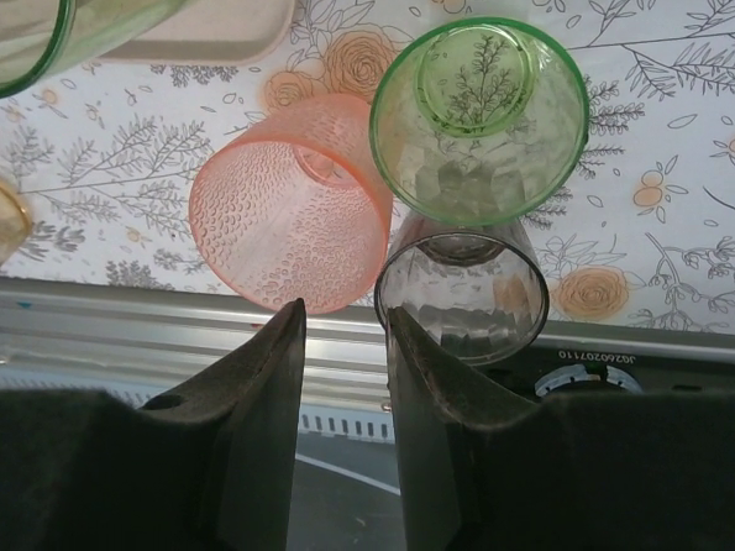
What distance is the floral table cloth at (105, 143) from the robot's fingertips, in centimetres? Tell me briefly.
22.1 centimeters away.
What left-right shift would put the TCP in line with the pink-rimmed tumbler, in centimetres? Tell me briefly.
Should be 2.9 centimeters left.
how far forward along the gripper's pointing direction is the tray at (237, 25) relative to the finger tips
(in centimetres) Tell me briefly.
Estimated 15.5 centimeters.
